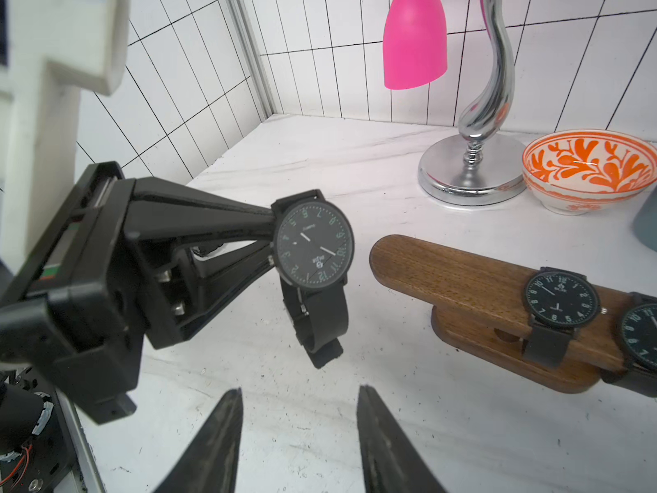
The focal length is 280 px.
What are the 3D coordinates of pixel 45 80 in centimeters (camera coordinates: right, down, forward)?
(-7.6, -4.2, 6.5)

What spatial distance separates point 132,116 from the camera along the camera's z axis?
558mm

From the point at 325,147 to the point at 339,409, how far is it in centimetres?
48.7

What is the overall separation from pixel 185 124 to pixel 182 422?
62.8 cm

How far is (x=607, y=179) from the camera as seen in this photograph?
366 millimetres

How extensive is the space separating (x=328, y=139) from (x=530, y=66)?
0.353 m

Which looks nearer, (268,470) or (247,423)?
(268,470)

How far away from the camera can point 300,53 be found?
2.195 ft

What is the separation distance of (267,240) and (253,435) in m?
0.224

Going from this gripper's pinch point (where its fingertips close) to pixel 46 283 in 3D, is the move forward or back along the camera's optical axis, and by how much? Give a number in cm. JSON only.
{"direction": "back", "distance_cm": 2.5}

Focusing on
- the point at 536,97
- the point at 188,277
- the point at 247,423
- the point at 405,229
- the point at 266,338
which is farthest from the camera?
the point at 536,97

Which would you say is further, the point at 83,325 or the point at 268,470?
the point at 268,470

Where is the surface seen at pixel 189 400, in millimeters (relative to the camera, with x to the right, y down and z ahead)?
(-162, 167, 303)

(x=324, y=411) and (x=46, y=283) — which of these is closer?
(x=46, y=283)

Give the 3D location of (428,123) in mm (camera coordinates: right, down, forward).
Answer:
(205, -240, 606)

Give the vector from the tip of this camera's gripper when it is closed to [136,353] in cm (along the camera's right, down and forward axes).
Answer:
(-6.2, -1.3, 0.2)

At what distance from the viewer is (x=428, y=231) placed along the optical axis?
400mm

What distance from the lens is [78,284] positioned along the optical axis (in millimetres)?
72

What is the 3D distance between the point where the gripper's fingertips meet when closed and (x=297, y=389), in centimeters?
22.0

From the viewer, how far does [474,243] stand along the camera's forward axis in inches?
14.72

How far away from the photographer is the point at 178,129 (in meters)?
0.645

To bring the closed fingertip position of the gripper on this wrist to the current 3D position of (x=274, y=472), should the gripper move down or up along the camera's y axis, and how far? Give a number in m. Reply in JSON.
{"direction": "down", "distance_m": 0.143}

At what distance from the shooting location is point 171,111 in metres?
0.621

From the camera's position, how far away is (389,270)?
0.273 meters

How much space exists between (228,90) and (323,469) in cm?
80.1

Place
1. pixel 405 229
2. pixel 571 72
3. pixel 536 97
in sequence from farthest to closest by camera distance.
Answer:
pixel 536 97 > pixel 571 72 > pixel 405 229

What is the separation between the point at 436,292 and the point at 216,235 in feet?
0.650
